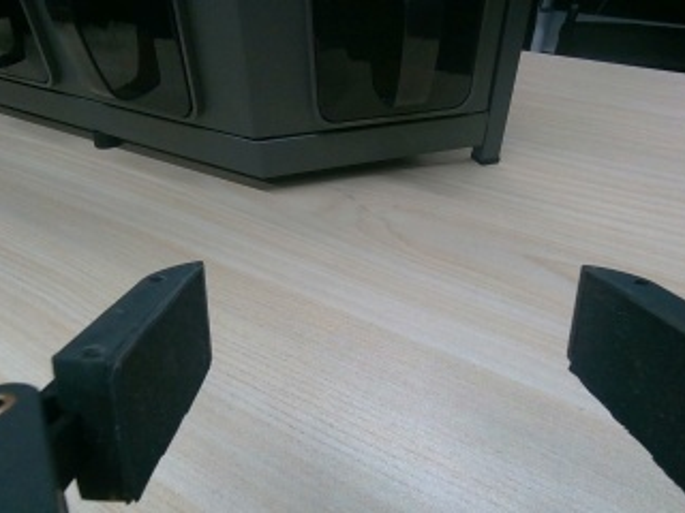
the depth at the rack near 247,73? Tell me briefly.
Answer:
Maybe 0.149 m.
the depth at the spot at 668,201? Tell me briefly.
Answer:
Maybe 0.175 m.
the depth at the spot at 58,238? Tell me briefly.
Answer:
Maybe 0.155 m.
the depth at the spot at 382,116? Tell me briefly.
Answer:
Maybe 0.169 m.
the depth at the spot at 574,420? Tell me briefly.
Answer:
Maybe 0.100 m.
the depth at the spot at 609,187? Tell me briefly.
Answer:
Maybe 0.184 m.
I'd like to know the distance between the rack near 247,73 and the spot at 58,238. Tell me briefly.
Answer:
Approximately 0.083 m.
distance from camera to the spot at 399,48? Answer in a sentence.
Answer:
The camera is 0.138 m from the spot at 399,48.
